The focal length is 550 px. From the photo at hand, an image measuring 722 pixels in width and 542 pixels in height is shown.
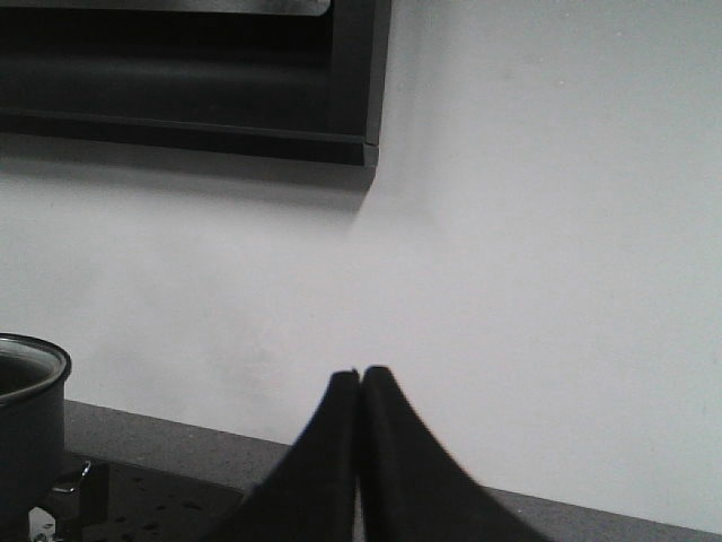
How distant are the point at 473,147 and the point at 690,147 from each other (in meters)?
0.184

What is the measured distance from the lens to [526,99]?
1.660 ft

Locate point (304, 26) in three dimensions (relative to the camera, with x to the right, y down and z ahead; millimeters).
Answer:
(-56, -212, 506)

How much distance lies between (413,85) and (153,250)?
0.329 metres

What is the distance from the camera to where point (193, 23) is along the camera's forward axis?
1.728ft

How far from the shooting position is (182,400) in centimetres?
63.1

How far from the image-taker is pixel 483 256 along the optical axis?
537 millimetres

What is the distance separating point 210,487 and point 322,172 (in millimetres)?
314

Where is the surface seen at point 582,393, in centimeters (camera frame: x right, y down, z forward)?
(20.9, 12.9, 53.5)

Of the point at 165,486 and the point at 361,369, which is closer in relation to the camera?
the point at 165,486

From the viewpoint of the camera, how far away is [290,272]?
581 mm

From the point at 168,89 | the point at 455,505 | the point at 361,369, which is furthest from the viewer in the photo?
the point at 361,369

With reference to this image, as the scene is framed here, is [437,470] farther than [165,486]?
No

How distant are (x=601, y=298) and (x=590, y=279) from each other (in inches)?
0.82

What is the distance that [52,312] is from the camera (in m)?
0.650

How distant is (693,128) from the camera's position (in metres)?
0.479

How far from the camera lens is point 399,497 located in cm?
6.5

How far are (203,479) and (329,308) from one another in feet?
0.658

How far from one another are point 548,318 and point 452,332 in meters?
0.092

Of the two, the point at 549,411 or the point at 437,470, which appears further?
the point at 549,411

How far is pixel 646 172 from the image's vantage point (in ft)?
1.618

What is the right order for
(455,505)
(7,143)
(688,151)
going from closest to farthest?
(455,505)
(688,151)
(7,143)

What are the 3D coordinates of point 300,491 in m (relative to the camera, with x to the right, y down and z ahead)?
(-0.008, 0.027, 0.066)
